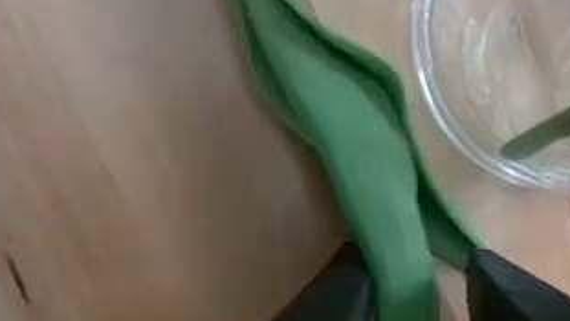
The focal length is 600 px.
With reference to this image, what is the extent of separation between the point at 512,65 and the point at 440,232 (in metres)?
0.037

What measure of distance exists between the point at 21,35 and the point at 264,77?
39 millimetres

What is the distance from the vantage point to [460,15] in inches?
4.46

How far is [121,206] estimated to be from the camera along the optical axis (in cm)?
10.2

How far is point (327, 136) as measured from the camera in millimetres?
99

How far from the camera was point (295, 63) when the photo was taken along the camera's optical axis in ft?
0.335

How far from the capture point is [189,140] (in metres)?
0.104

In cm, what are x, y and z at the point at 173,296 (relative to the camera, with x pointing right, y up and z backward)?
(-1.8, -2.3, -10.4)

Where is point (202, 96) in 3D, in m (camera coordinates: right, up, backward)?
(-0.014, 0.011, -0.105)

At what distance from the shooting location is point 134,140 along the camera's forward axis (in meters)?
0.103

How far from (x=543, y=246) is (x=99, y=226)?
8.5cm

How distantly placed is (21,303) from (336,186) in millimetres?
53

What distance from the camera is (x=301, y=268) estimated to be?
0.108 meters

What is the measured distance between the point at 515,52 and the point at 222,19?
0.058 metres

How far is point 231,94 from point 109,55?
0.021 metres

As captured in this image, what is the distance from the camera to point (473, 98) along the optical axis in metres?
0.114

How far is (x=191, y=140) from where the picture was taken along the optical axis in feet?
0.342

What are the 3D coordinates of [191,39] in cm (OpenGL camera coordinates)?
(-1.5, 2.1, -10.4)
